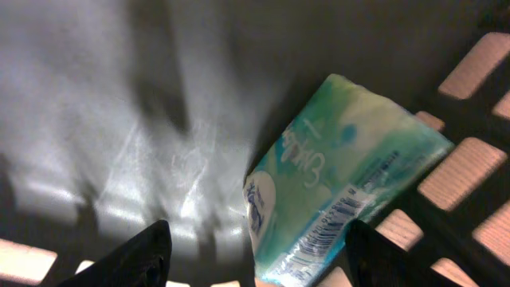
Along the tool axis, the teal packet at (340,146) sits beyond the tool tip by 10 mm.
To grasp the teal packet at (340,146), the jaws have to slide right.
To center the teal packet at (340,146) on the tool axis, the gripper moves 30 mm to the right and 32 mm up.
